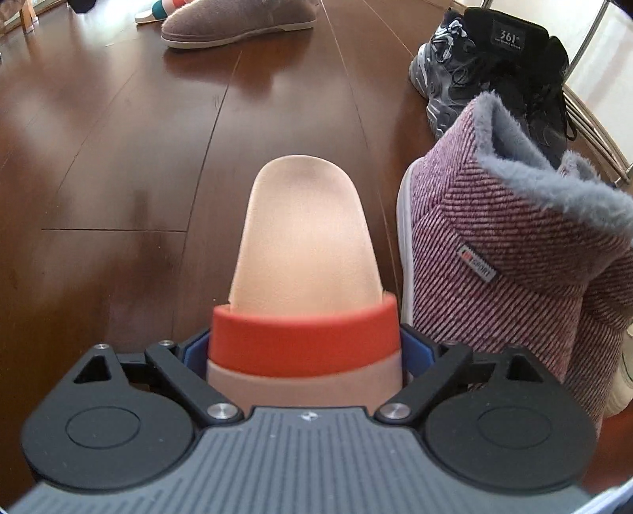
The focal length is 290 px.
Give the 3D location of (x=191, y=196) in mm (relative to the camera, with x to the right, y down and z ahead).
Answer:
(-93, -47, 200)

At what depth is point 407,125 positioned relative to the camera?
283 mm

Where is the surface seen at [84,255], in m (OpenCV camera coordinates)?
(-0.169, -0.003, 0.164)

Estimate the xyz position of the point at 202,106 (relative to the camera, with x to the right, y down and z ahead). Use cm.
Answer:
(-11.4, -15.3, 24.8)

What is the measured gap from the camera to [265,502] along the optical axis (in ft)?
0.115

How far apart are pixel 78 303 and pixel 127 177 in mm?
110

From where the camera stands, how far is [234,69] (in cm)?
28.8

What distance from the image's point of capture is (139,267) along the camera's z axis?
169 millimetres

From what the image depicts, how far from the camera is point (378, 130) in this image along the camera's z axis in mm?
268

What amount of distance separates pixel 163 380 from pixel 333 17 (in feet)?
2.222

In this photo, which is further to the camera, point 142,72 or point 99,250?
point 142,72

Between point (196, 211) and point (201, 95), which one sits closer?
point (196, 211)

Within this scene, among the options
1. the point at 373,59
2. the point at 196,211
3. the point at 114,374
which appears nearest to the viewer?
the point at 114,374

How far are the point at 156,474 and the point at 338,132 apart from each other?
0.275 m

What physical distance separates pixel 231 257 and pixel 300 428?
0.145 meters

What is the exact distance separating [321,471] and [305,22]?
0.540 metres

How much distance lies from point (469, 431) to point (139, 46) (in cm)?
56.6

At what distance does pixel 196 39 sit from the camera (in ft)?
0.954

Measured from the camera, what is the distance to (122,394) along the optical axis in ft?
0.182

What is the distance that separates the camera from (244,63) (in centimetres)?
29.9

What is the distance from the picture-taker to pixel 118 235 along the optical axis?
0.176 m

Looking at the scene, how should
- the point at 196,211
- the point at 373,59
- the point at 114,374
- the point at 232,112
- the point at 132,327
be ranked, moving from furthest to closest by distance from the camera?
the point at 373,59, the point at 232,112, the point at 196,211, the point at 132,327, the point at 114,374

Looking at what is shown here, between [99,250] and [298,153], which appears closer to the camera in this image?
[99,250]
